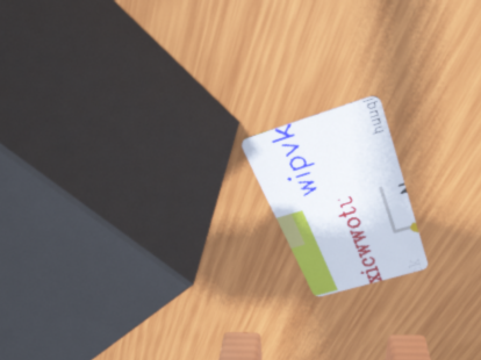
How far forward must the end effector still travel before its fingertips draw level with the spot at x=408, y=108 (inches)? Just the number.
3.1
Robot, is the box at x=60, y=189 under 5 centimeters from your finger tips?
nope
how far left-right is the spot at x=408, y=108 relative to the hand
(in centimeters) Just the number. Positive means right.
3.1
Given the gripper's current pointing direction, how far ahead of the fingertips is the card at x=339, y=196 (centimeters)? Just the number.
7.9
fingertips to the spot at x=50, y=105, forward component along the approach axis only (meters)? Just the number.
0.009
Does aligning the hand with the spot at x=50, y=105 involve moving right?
nope
